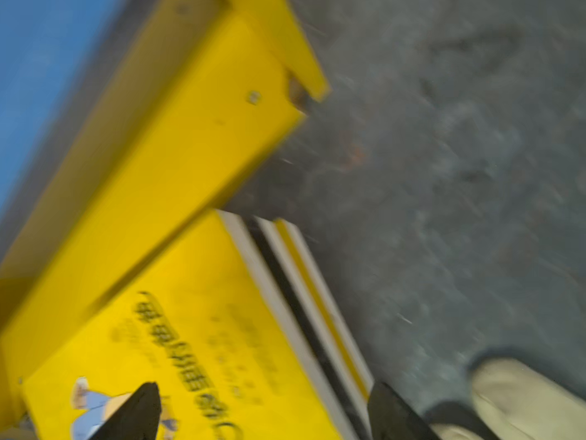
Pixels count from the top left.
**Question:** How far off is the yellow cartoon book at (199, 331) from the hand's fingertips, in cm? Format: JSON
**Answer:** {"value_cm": 7}

